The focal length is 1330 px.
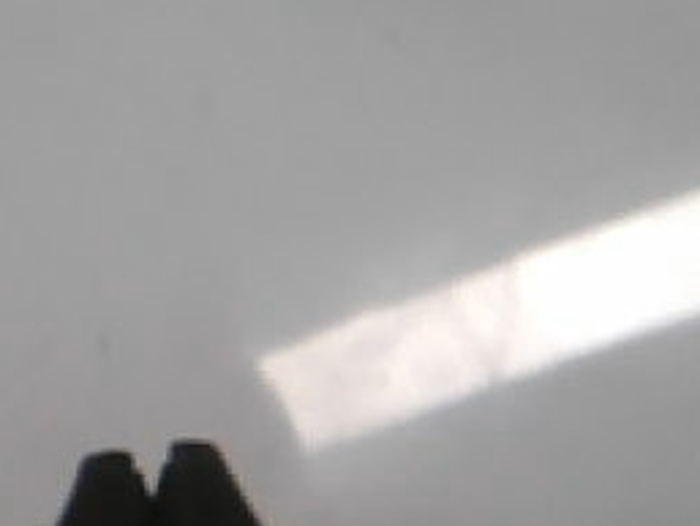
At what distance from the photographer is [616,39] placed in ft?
0.887

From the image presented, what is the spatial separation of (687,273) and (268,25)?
4.15 inches

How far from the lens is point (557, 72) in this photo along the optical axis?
0.270 meters

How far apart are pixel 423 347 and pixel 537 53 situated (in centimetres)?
6.6

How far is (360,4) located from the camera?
0.291 m

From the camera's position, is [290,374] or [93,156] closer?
[290,374]

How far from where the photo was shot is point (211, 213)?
27.7cm

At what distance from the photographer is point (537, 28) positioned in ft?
0.905

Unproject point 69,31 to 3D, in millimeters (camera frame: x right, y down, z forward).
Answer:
(-67, -55, 312)

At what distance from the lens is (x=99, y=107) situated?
0.298 meters

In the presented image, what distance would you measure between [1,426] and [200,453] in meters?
0.168

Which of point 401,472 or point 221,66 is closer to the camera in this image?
point 401,472

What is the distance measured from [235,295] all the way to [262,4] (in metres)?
0.072

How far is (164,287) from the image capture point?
0.273 metres

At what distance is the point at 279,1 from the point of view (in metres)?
0.298

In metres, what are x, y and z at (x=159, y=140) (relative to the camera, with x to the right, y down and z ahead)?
(-0.042, -0.027, 0.290)

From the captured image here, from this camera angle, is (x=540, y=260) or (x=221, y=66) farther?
(x=221, y=66)

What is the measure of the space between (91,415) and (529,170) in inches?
3.87

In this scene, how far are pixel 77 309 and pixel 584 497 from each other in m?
0.108

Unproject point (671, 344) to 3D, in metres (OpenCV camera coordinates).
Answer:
(0.054, 0.014, 0.242)

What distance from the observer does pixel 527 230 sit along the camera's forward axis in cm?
25.8
